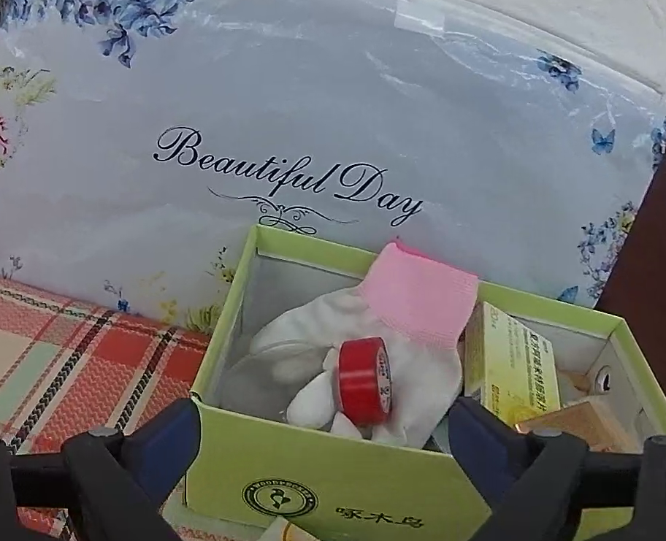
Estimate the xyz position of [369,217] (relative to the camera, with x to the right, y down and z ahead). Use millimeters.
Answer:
(24, -34, 346)

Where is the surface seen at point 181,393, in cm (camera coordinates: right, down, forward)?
(-9.5, 7.7, 32.5)

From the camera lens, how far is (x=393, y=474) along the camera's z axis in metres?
0.23

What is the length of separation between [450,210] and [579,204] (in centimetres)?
9.0

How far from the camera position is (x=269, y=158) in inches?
12.97

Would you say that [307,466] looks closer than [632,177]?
Yes

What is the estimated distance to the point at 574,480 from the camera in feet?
0.27

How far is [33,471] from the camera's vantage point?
0.274 ft

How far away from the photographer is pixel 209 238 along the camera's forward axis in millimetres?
359

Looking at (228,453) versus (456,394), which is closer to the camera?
(228,453)

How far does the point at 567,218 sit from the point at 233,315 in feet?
0.74

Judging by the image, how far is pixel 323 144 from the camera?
0.32 m

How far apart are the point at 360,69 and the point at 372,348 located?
159mm

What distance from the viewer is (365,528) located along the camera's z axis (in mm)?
253

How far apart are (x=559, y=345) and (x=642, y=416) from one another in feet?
0.29

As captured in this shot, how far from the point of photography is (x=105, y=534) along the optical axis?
0.214 ft

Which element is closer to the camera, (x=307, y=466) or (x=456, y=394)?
(x=307, y=466)

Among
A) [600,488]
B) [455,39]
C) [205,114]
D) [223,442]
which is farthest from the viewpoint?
[205,114]

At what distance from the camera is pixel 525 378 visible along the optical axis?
1.051 ft

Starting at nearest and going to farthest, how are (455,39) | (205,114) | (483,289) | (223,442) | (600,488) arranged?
(600,488) < (223,442) < (455,39) < (205,114) < (483,289)

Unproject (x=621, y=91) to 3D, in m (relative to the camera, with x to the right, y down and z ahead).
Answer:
(0.188, -0.116, 0.304)

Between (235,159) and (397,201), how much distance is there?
10.5cm

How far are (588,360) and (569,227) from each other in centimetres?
10.9
